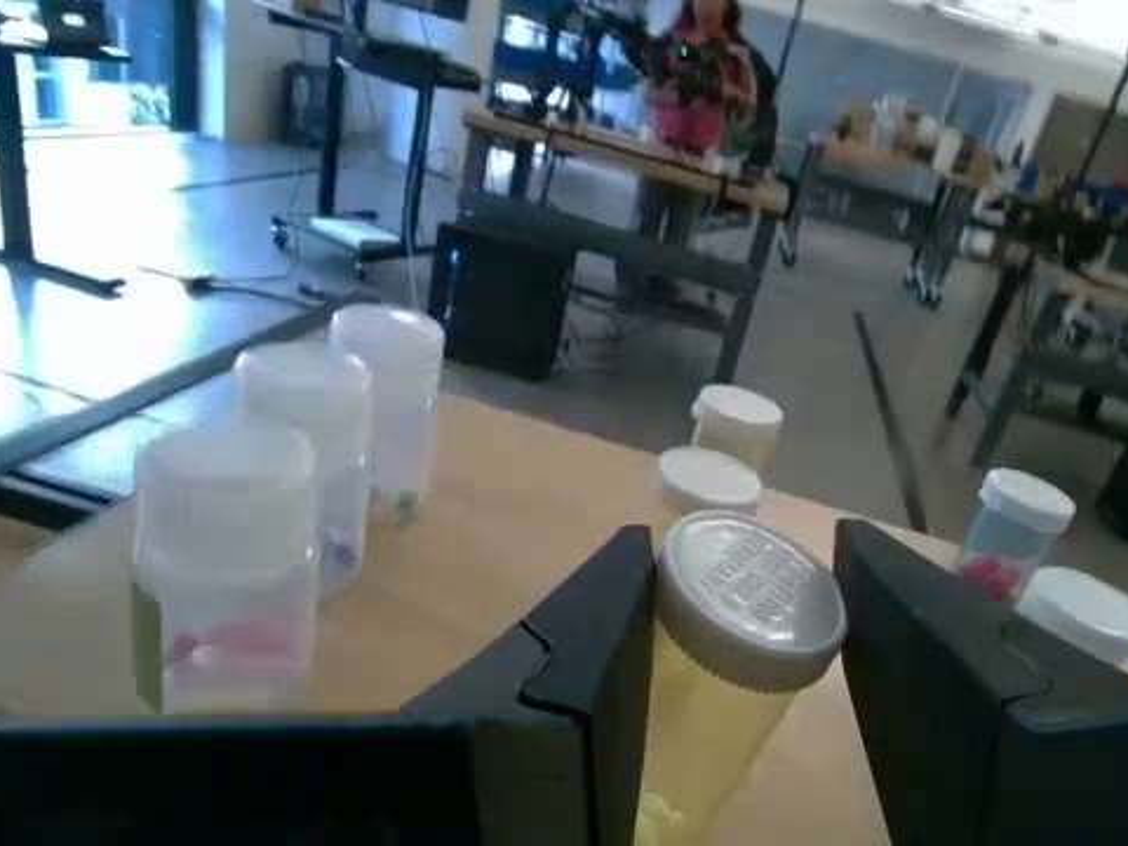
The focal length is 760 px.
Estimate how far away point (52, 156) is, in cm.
361.5
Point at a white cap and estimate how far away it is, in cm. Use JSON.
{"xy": [748, 598], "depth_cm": 9.6}
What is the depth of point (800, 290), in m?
4.85
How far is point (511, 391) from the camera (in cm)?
274.2
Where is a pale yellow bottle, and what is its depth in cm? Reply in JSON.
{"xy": [706, 482], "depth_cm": 18.4}
